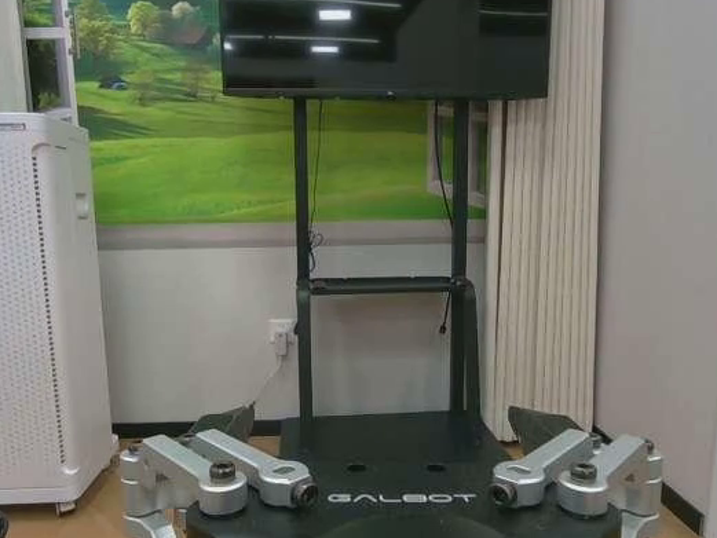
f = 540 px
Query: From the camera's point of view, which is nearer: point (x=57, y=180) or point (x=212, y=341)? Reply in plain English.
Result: When point (x=57, y=180) and point (x=212, y=341) are compared by distance to the camera, the closer is point (x=57, y=180).
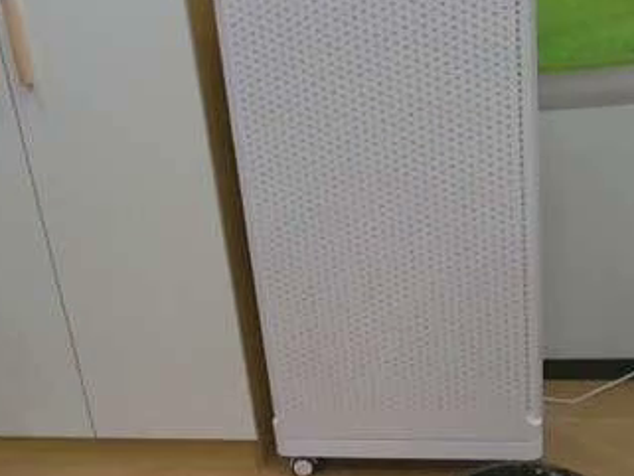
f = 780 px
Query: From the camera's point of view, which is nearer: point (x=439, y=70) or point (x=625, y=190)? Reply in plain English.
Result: When point (x=439, y=70) and point (x=625, y=190) are compared by distance to the camera, the closer is point (x=439, y=70).
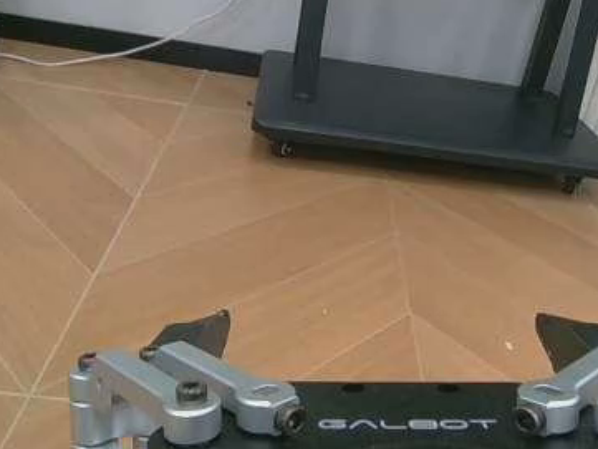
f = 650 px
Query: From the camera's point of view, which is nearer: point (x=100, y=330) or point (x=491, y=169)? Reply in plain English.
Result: When point (x=100, y=330) and point (x=491, y=169) are compared by distance to the camera, the closer is point (x=100, y=330).
